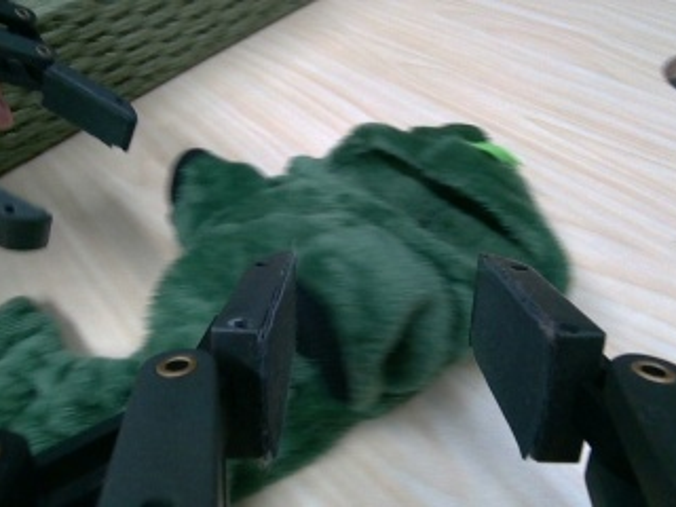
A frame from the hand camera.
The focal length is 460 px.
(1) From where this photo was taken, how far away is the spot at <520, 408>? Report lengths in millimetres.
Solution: approx. 80 millimetres
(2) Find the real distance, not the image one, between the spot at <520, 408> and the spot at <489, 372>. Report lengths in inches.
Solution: approx. 0.5 inches
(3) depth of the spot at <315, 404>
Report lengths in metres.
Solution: approx. 0.163 metres
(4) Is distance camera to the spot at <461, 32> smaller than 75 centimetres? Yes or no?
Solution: yes
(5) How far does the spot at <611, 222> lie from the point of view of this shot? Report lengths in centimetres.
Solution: approx. 21.9 centimetres
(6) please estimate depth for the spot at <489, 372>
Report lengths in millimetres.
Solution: approx. 93 millimetres
